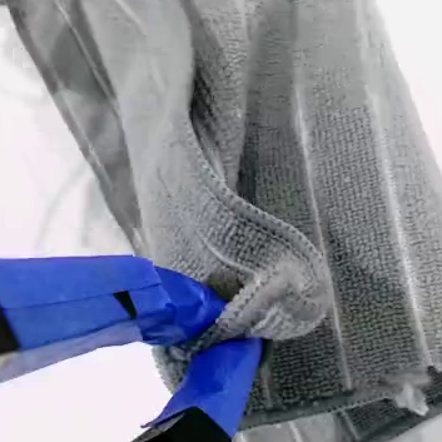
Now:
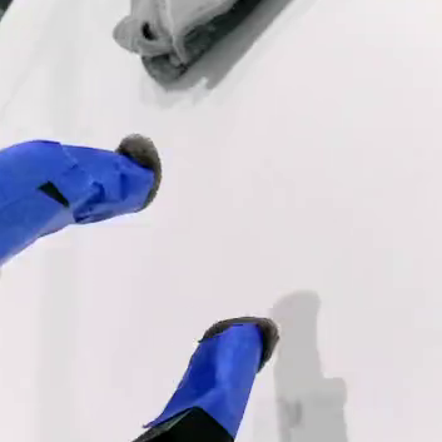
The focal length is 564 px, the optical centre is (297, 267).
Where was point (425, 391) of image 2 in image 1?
out of view
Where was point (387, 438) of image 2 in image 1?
out of view
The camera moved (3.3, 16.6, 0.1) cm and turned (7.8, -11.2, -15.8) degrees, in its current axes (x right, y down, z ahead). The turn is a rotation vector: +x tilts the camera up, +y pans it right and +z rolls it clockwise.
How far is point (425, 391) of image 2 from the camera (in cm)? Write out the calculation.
Match in image 1: out of view, so can't triangulate
Depth: about 13.8 cm
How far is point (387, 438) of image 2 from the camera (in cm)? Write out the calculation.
Match in image 1: out of view, so can't triangulate
Depth: about 14.0 cm
